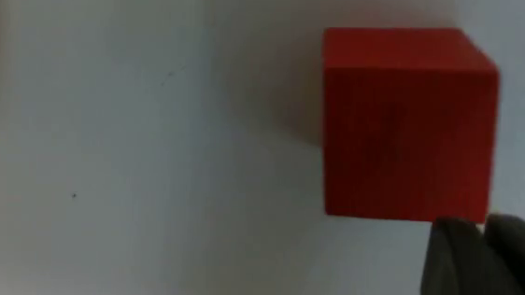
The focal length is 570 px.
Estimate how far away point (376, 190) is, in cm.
17.9
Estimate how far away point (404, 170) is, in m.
0.176
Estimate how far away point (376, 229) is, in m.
0.238
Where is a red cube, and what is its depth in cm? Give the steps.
Location: (411, 93)
Edges: (323, 124), (495, 125)
Size in pixels = √((495 - 323)² + (125 - 124)²) = 172 px
Physical size ≈ 5.0 cm
Distance = focal length × physical size / size in pixels = 570 × 5.0 / 172 = 16.6 cm
